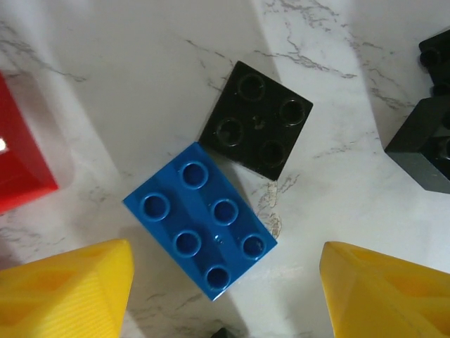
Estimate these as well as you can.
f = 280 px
- in-plane offset from the gripper's centerline to the black four-stud lego at [256, 120]: right 0.010 m and up 0.040 m
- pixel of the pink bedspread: can't see any pink bedspread
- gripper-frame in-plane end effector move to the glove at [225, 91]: can't see any glove
- blue six-stud lego in frame: yes
